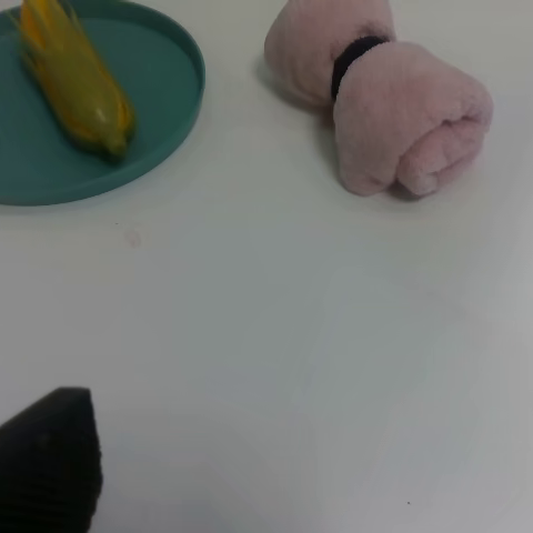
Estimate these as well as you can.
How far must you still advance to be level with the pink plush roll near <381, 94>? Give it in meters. 0.339 meters along the approach axis.
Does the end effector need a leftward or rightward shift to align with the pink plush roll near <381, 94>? Looks like right.
